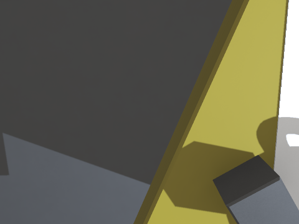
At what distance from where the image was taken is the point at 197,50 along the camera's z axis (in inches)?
38.25

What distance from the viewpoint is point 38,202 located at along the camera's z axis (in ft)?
3.55

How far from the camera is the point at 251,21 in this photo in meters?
0.17

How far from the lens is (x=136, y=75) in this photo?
983 millimetres

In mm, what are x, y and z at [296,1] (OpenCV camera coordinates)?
(76, -58, 166)

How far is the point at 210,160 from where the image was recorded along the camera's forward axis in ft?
0.62

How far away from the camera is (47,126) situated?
101.2 cm

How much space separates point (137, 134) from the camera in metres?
1.03

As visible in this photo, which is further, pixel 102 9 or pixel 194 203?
pixel 102 9

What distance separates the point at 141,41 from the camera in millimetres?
958

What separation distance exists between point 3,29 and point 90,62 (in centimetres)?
27.9

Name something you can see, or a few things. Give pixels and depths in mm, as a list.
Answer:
- block (258, 201): 160 mm

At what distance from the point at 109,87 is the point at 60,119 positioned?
197 mm

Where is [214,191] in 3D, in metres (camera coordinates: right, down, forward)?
(0.040, 0.049, 0.193)

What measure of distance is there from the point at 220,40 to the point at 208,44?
816 mm

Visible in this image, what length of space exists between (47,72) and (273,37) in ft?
2.92
